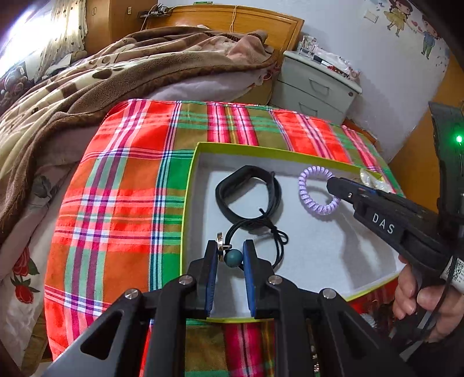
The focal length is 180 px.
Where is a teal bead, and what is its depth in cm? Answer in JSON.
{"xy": [234, 257], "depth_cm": 11.8}
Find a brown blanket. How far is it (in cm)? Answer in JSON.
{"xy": [115, 67], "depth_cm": 42.8}
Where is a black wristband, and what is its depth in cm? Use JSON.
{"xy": [246, 191], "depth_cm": 17.7}
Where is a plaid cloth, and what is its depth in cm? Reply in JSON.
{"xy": [121, 203], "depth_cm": 14.6}
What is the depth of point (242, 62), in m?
0.498
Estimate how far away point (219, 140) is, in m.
0.216
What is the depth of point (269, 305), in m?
0.065
